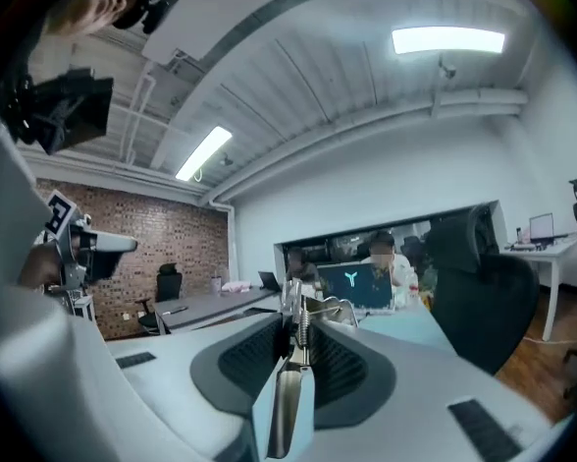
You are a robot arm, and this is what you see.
(1) What's the front-to-back distance from the spot at pixel (x=365, y=323) to the spot at pixel (x=262, y=182), relative to the camera?
a) 4.66 m
b) 9.63 m
c) 2.25 m
d) 19.92 m
Solution: c) 2.25 m
(2) What's the z-distance of the spot at pixel (x=252, y=178) from the camera?
a) 2.23 m
b) 4.08 m
Solution: a) 2.23 m
(3) How much distance separates the camera from the spot at pixel (x=294, y=270)?
a) 1.00 m
b) 0.63 m
c) 2.52 m
d) 1.59 m
Solution: d) 1.59 m
(4) In terms of distance from the camera, does the spot at pixel (x=205, y=125) exceed the spot at pixel (x=340, y=146)?
a) No
b) Yes
Solution: a) No
(5) How far is the spot at pixel (x=223, y=193) from me, looking through this camera?
a) 5.07 m
b) 1.32 m
c) 2.59 m
Solution: c) 2.59 m
